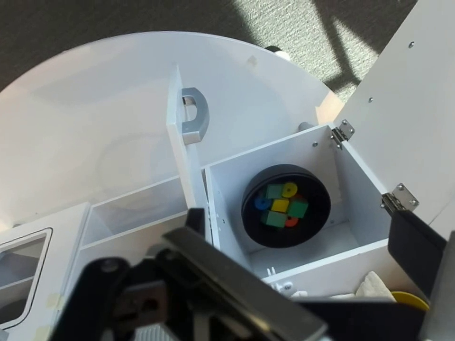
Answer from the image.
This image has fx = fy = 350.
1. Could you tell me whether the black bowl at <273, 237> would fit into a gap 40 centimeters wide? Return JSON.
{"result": true}
